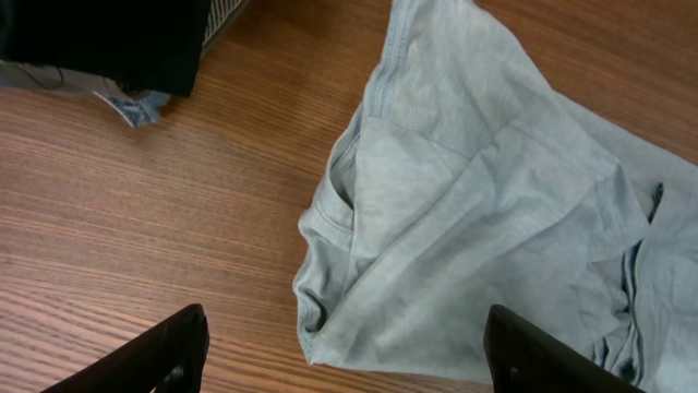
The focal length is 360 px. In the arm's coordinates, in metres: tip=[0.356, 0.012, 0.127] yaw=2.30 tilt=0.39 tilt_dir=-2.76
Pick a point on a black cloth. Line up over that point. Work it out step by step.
Black cloth: at (129, 42)
Spot straight below the gripper: (318, 234)
Gap right in the image ≈ -0.065 m
Gap up in the image ≈ 0.080 m
Image right, in the arm's axes = (cos(yaw), sin(yaw)) = (cos(2.30), sin(2.30)) = (-0.666, 0.746)
Image up, in the arm's axes = (-sin(yaw), cos(yaw)) = (-0.746, -0.666)
Move = gap right × image right + gap up × image up = -0.065 × (-0.666, 0.746) + 0.080 × (-0.746, -0.666) = (-0.016, -0.102) m
Target = tip + move = (0.356, 0.012) + (-0.016, -0.102) = (0.340, -0.090) m
Length of the move = √((-0.016)² + (-0.102)²) = 0.103 m
Lined up to begin with (within 0.02 m)? 0.103 ≥ 0.02, so no
